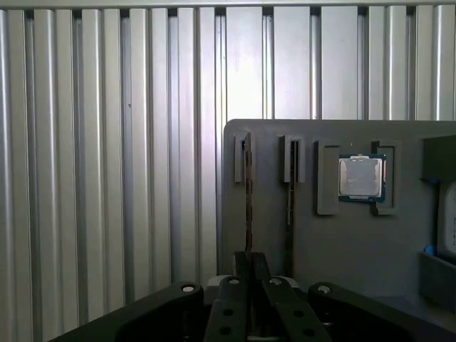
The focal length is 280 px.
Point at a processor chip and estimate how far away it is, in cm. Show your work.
Pixel: (361, 171)
Edge pixels: (362, 154), (362, 201)
Span in the image = 201 - 154 = 47 px
True span ≈ 3.6 cm
Distance from the camera = focal length × true span / span in the image = 280 × 3.6 / 47 = 21.4 cm
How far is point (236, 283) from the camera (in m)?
0.113
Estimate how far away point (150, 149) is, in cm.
23.3
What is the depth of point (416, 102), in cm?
22.9
